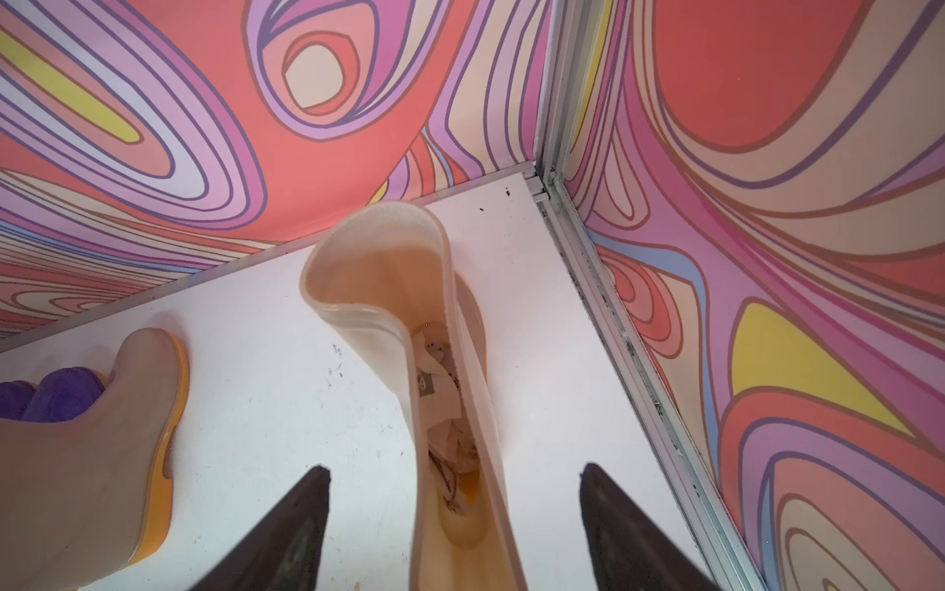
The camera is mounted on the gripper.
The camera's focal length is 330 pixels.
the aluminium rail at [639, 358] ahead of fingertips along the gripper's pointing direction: 10.6 inches.
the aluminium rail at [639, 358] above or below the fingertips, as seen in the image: Above.
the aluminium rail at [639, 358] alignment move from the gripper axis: Right: 8.7 inches / down: 6.2 inches.
